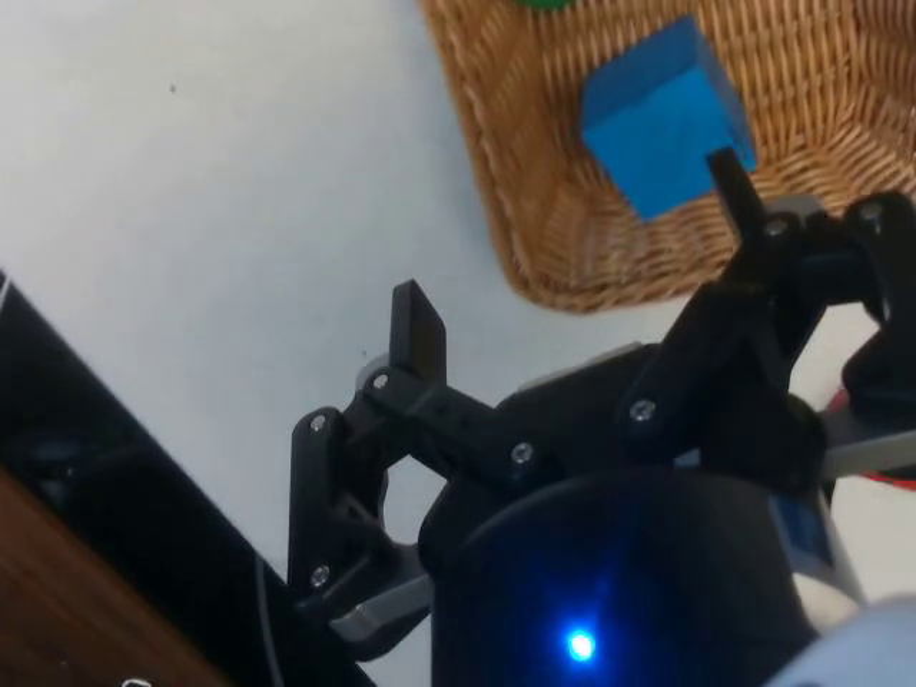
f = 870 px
The real-world width of the blue cube is close to 60 mm.
The wicker basket has a depth from the camera of 354 mm.
Measured point to point, the wicker basket at (501,159) and the blue cube at (666,116) are 67 mm apart.
